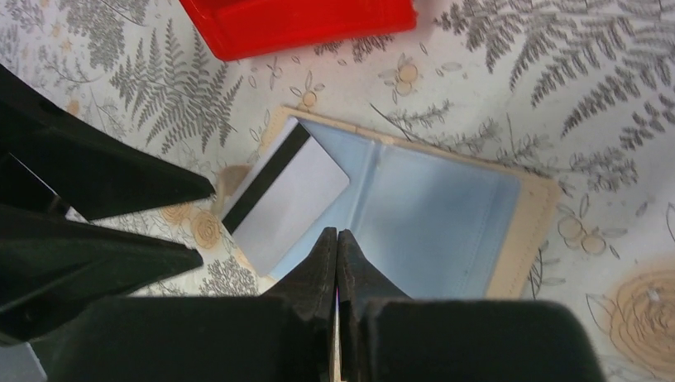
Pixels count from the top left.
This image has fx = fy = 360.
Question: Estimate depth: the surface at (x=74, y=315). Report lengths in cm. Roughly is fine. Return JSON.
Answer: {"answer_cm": 16}

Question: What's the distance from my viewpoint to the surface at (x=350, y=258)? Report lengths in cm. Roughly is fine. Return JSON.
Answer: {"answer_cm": 11}

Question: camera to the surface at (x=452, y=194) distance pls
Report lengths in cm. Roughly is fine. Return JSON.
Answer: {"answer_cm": 17}

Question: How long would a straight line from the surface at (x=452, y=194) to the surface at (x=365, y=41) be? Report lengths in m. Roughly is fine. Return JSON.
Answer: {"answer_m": 0.10}

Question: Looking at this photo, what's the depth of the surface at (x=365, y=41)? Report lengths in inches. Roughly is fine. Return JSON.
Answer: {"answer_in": 8}

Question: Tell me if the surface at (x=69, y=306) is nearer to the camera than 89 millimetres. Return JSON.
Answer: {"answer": false}

